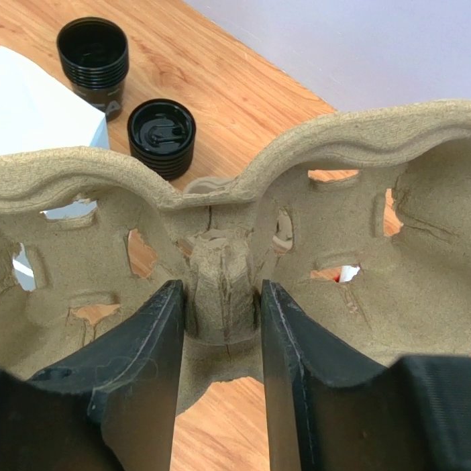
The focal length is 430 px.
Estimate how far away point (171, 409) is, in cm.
10.4
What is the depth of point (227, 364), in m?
0.15
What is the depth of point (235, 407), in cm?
54.0
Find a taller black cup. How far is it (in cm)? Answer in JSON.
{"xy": [90, 39], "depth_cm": 58.3}
